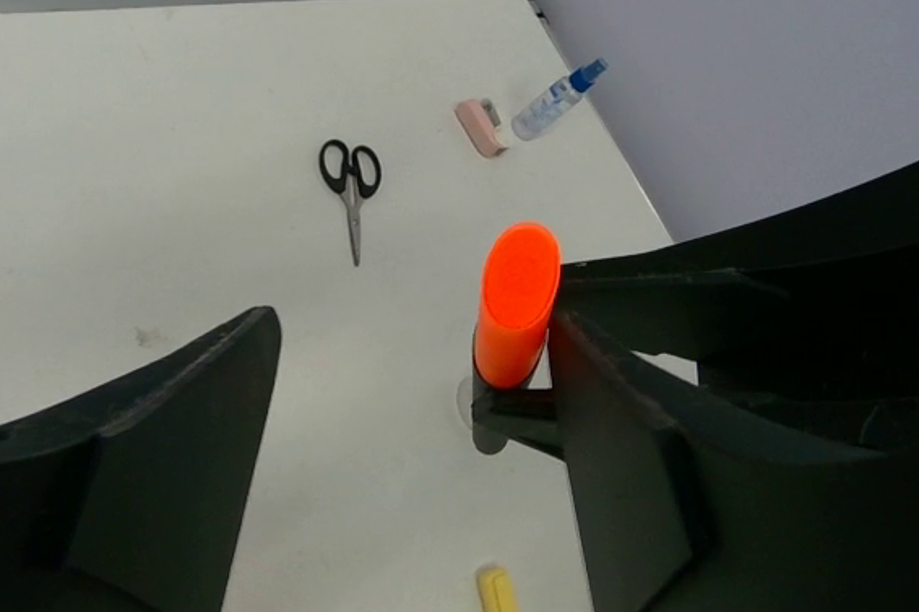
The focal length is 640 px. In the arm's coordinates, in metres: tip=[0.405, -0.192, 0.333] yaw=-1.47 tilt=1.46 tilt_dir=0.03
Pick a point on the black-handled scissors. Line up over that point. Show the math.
Black-handled scissors: at (349, 182)
Spot straight below the gripper: (139, 508)
Offset right in the picture ~ 0.105 m
Offset up in the picture ~ 0.276 m
Picture right, in the arm's axes = (cos(yaw), sin(yaw)) = (cos(-1.47), sin(-1.47)) = (0.101, -0.995)
Picture up, in the arm's axes = (-sin(yaw), cos(yaw)) = (0.995, 0.101)
Move = offset right * picture right + offset up * picture up = 0.105 * (0.101, -0.995) + 0.276 * (0.995, 0.101) = (0.285, -0.077) m
New position = tip + move = (0.405, -0.192) + (0.285, -0.077) = (0.690, -0.269) m
Distance to move = sqrt(0.285**2 + (-0.077)**2) = 0.295 m
Lined up before moving (within 0.02 m)? 0.295 >= 0.02, so no
